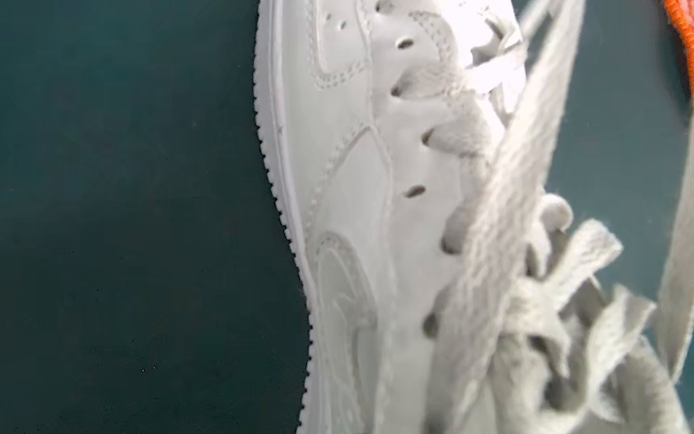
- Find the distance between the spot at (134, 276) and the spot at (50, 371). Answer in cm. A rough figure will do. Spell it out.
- three centimetres
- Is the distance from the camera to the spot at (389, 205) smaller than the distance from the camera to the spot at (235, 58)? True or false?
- true
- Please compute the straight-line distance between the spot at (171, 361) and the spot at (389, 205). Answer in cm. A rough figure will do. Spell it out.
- nine centimetres
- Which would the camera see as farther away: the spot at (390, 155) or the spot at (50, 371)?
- the spot at (50, 371)
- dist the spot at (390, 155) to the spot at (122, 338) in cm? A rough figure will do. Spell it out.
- ten centimetres
